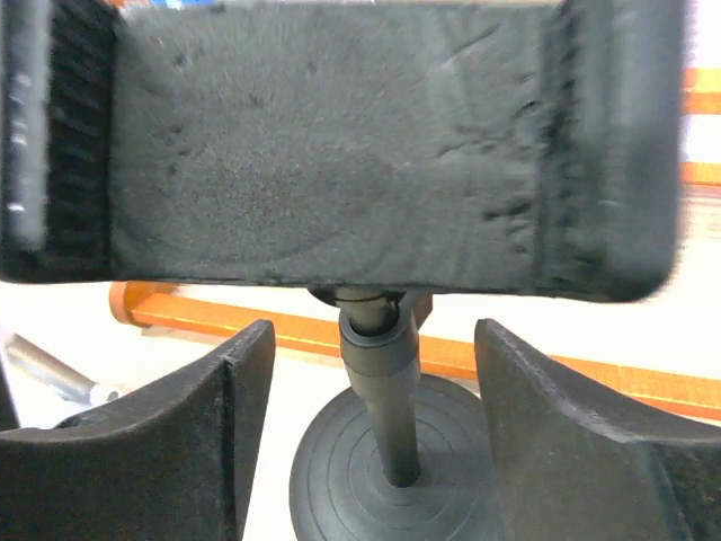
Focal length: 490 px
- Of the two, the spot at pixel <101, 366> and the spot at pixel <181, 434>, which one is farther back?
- Out of the spot at pixel <101, 366> and the spot at pixel <181, 434>, the one further from the camera is the spot at pixel <101, 366>.
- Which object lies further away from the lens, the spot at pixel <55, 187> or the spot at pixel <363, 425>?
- In terms of distance to the camera, between the spot at pixel <55, 187> and the spot at pixel <363, 425> the larger belongs to the spot at pixel <363, 425>.
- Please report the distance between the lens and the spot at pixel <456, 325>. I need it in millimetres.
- The estimated depth of the spot at pixel <456, 325> from the camera is 290 mm.
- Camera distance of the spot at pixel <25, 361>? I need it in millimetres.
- Measured from the camera, the spot at pixel <25, 361> is 229 mm away.
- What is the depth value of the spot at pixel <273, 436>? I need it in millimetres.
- The range from the camera to the spot at pixel <273, 436> is 262 mm.
